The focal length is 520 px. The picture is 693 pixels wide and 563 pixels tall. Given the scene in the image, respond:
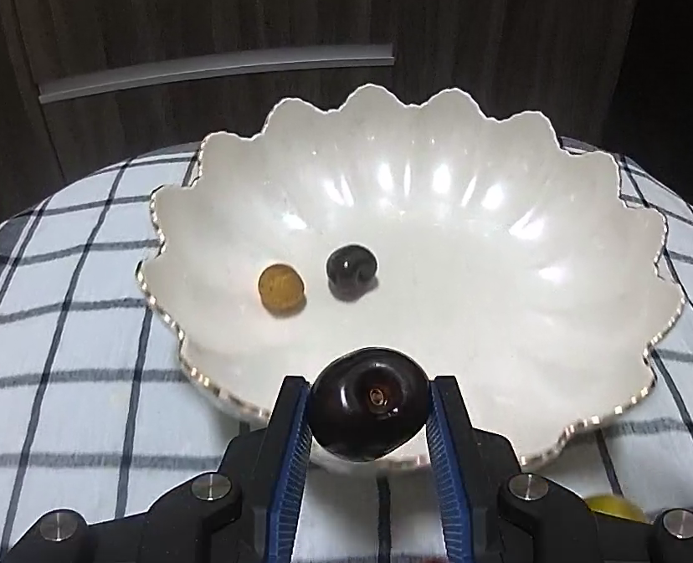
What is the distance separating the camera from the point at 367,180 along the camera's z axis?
1.156 ft

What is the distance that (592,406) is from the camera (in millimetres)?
196

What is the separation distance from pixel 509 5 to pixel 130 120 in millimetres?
628

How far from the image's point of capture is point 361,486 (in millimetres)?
223

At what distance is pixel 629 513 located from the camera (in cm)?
16.8

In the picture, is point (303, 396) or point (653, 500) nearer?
point (303, 396)

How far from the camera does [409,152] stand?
1.161 feet

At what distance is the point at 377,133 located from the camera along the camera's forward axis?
0.35 metres

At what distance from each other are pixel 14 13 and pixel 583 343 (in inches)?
32.86

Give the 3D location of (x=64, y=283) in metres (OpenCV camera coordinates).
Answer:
(-0.187, 0.003, 0.305)

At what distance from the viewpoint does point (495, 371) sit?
25.8 cm

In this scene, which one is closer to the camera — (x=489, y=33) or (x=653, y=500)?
(x=653, y=500)

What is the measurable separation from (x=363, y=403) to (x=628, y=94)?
85.8 cm

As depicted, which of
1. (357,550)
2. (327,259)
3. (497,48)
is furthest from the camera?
(497,48)

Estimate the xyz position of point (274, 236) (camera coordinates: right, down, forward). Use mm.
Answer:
(-46, -29, 325)

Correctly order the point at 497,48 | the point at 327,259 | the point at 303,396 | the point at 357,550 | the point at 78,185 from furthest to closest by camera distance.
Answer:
the point at 497,48 > the point at 78,185 > the point at 327,259 > the point at 357,550 > the point at 303,396

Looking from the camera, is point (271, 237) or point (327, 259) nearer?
point (327, 259)

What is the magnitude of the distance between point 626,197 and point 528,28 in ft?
1.64

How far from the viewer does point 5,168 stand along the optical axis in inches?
30.12

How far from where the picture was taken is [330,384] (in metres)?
0.11

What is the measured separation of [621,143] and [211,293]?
795 mm

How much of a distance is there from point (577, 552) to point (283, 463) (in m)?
0.05

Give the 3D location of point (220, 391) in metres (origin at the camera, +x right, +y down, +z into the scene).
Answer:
(-0.046, 0.040, 0.181)
